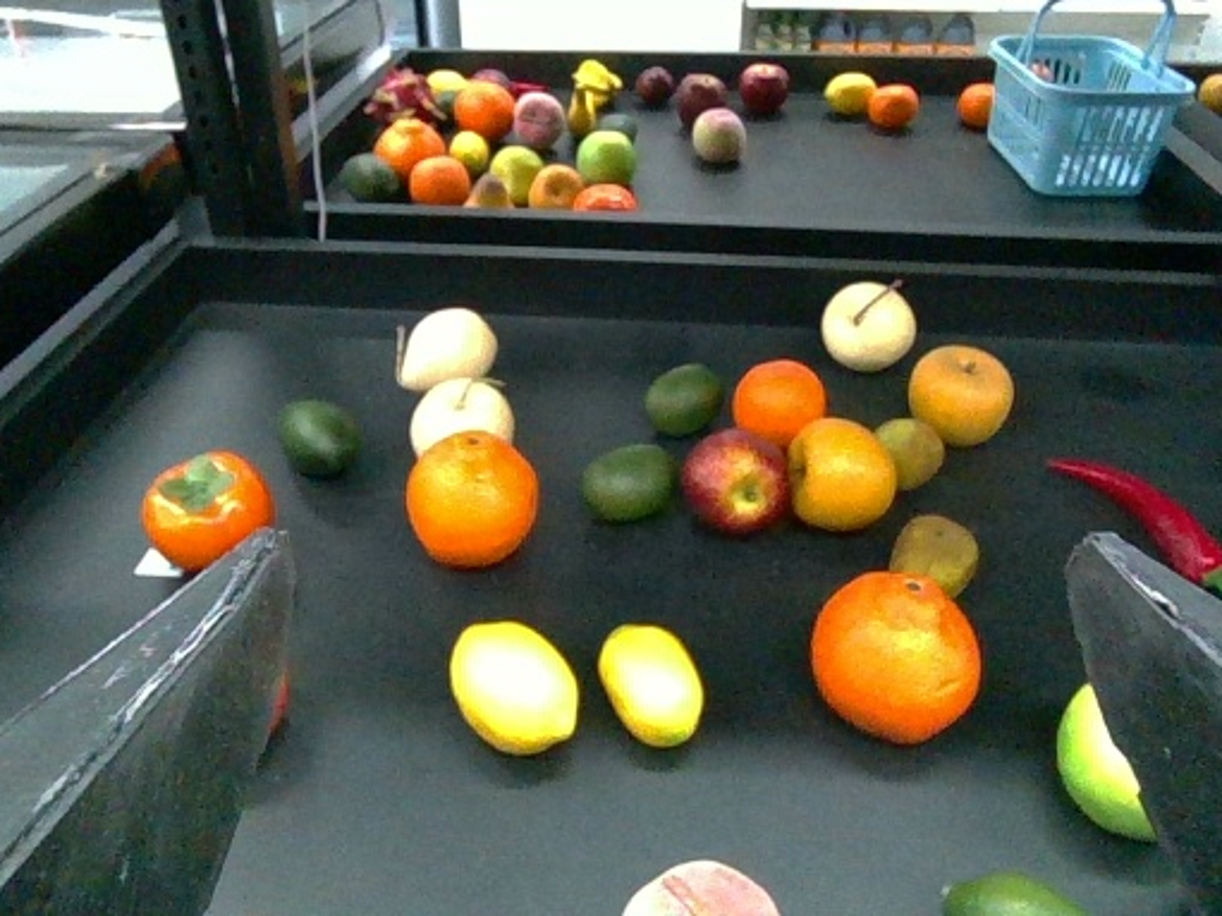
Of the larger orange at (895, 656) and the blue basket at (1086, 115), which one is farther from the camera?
blue basket
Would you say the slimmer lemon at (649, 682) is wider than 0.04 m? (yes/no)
Yes.
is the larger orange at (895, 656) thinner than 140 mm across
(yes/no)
Yes.
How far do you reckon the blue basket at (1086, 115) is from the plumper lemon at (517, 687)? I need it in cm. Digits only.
130.1
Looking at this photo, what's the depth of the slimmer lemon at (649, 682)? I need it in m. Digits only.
0.578
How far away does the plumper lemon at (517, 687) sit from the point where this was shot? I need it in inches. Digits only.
22.2
